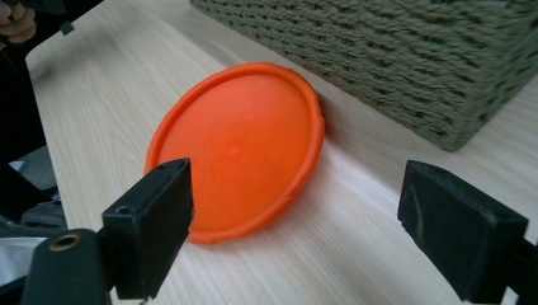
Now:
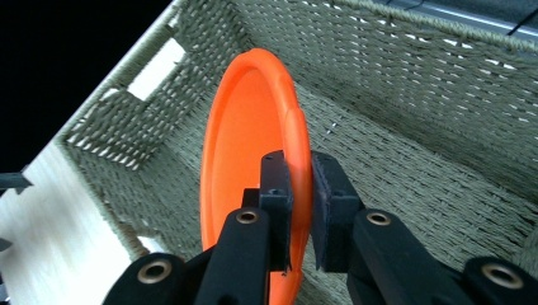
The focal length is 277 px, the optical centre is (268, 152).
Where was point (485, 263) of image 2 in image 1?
on the gripper
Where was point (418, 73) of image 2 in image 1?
out of view
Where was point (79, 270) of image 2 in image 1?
[116, 74]
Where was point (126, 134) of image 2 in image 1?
out of view
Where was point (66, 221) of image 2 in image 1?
[110, 47]
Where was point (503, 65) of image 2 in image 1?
out of view
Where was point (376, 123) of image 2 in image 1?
out of view
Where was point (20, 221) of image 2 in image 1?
[62, 52]
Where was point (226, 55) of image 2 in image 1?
out of view
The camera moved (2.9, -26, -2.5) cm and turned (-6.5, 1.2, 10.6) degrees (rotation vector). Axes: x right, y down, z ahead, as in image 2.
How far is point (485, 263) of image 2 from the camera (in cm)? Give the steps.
Same point in image 1: it moves with the camera, so can't triangulate
Estimated depth ~ 5.7 cm
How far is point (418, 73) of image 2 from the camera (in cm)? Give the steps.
Same point in image 1: out of view, so can't triangulate
Estimated depth ~ 23.0 cm
